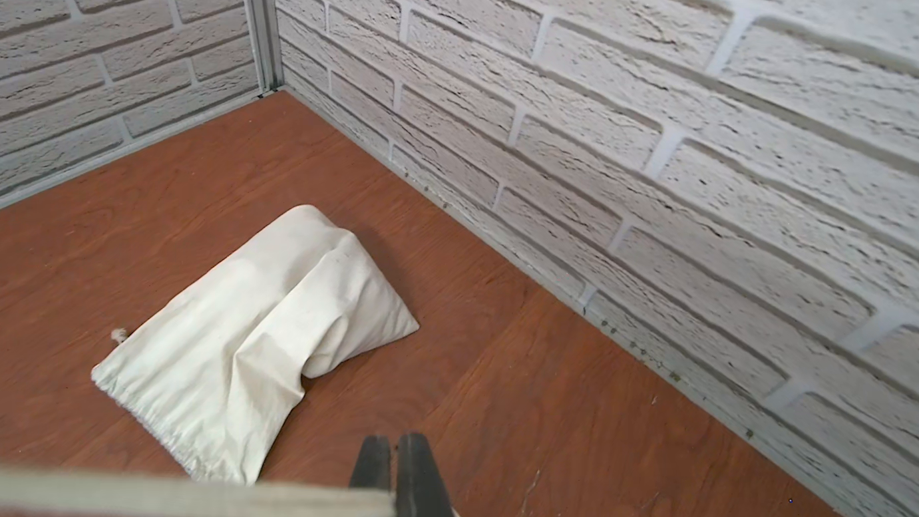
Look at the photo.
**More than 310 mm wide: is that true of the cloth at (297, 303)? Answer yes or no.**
no

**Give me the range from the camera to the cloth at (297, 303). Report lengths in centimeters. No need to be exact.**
38 cm

